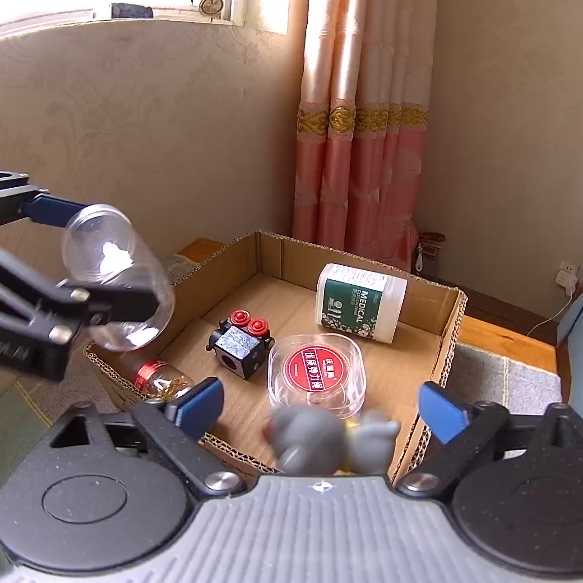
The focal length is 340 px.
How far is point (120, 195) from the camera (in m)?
0.360
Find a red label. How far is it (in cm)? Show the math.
Position in the image: (314, 367)
Edge pixels: (284, 368), (347, 368)
Size in pixels = 347 − 284 = 63 px
Real size ≈ 4.9 cm
Distance from the camera = focal length × real size ÷ size in pixels = 340 × 4.9 ÷ 63 = 26.4 cm
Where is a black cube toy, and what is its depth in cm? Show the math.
Position in the image: (242, 343)
Edge pixels: (225, 367), (257, 318)
Size in pixels = √((257 − 225)² + (367 − 318)²) = 59 px
Real size ≈ 5.4 cm
Distance from the camera = focal length × real size ÷ size in pixels = 340 × 5.4 ÷ 59 = 31.1 cm
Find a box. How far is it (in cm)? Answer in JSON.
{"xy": [266, 274], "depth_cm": 42.8}
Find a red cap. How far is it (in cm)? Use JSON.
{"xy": [256, 327], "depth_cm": 30.2}
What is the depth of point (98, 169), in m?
0.313
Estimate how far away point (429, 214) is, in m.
1.246
